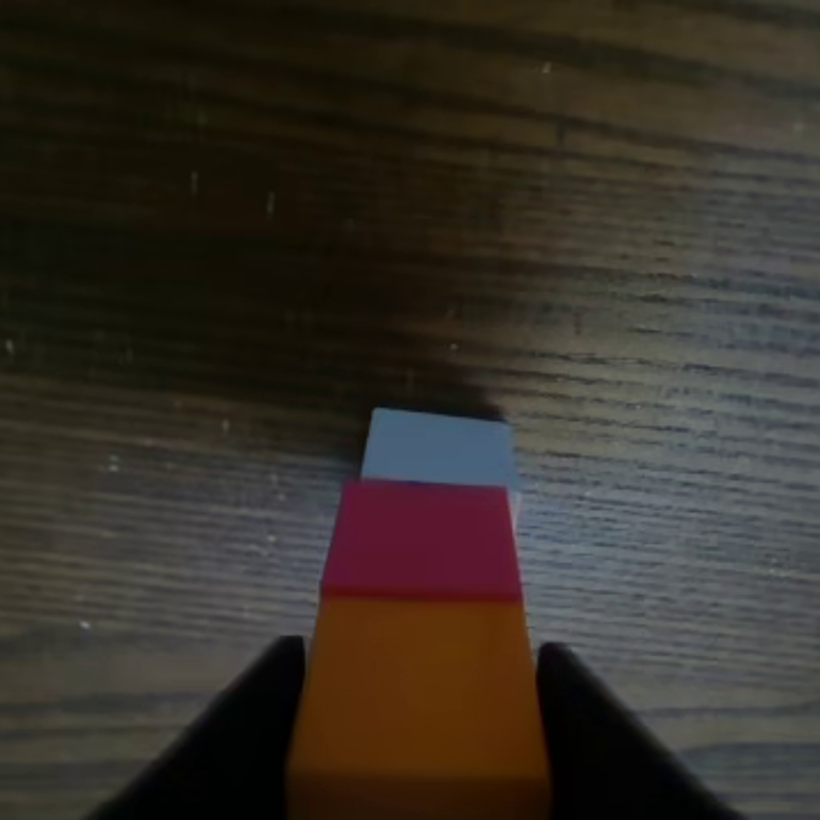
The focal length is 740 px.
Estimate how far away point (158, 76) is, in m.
0.118
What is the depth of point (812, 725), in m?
0.169
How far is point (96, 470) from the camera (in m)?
0.146
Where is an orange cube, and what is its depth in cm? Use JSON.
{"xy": [422, 741], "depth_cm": 7.2}
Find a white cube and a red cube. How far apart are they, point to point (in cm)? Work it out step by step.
White cube: pixel (438, 447), depth ~ 13.1 cm
Red cube: pixel (422, 543), depth ~ 10.2 cm
Offset in the image plane ~ 1.2 cm
Depth offset = 13.1 - 10.2 = 2.9 cm
Straight-line distance = sqrt(offset in the image plane**2 + depth offset**2) = sqrt(1.2**2 + 2.9**2) = 3.1 cm
